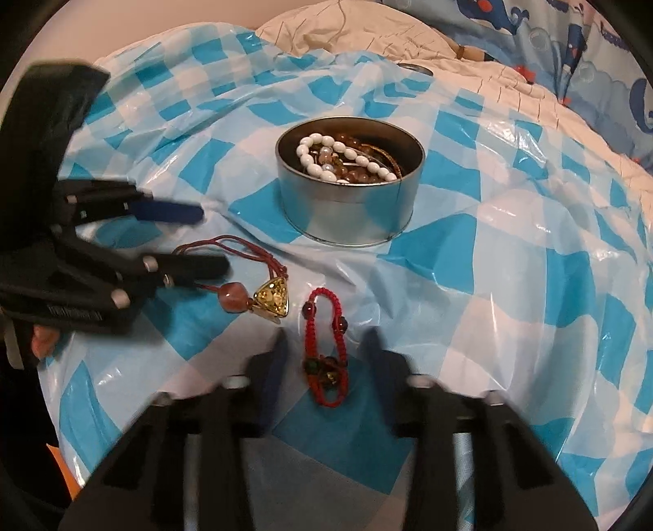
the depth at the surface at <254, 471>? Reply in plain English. The surface at <254, 471> sits 7.8 centimeters from the camera.
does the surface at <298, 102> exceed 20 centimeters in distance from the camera yes
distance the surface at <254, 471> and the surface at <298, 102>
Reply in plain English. Measured point to point, the surface at <254, 471> and the surface at <298, 102> are 35.5 centimeters apart.
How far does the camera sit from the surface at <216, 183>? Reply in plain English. Looking through the camera, the surface at <216, 183> is about 18.6 centimeters away.
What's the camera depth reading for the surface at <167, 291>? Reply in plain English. Relative to the camera, the surface at <167, 291> sits at a depth of 13.7 centimeters.
